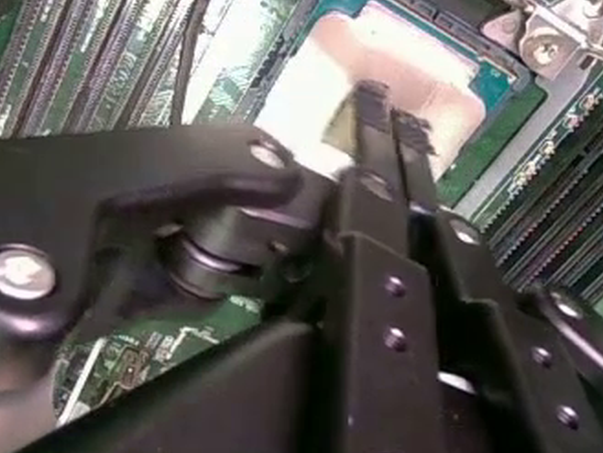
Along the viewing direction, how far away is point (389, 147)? 13.8 cm.
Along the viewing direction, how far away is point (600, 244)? 18.2 cm.
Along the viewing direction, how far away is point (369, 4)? 14.6 cm.
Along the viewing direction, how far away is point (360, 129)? 14.1 cm.
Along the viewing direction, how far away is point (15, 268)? 7.1 cm.
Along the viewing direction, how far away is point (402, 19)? 14.8 cm.
